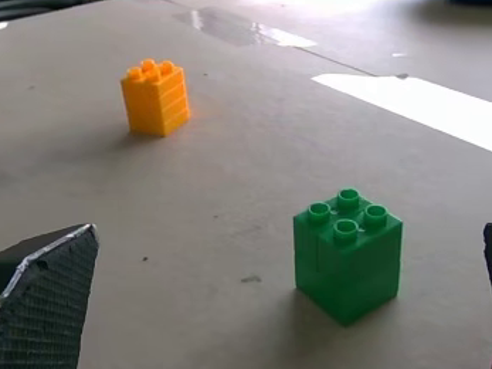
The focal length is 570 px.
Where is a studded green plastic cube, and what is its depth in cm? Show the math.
Pixel: (346, 234)
Edges: (295, 256), (400, 256)
Span in the image = 400 − 295 = 105 px
Real span ≈ 4.2 cm
Distance = focal length × real span / span in the image = 570 × 4.2 / 105 = 22.8 cm
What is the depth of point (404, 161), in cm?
32.7
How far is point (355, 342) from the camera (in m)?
0.22
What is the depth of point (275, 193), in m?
0.31
